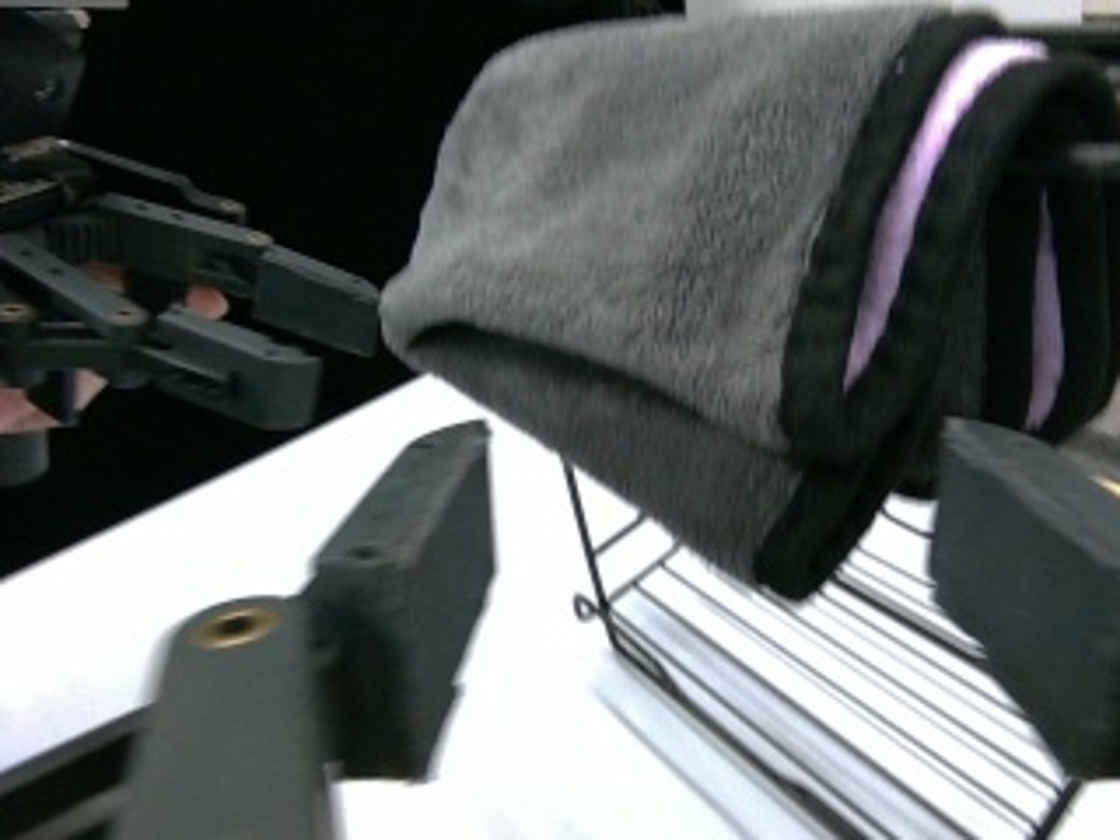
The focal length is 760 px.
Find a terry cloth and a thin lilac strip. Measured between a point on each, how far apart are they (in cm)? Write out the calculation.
Terry cloth: at (757, 267), depth ≈ 13.8 cm
Thin lilac strip: at (988, 54), depth ≈ 12.3 cm
Gap in the image plane ≈ 4.8 cm
Depth gap = 13.8 − 12.3 = 1.5 cm
Distance = √(gap in the image plane² + depth gap²) = √(4.8² + 1.5²) = 5.0 cm
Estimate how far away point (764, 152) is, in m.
0.140
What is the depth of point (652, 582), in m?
0.417
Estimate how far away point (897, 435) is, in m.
0.136
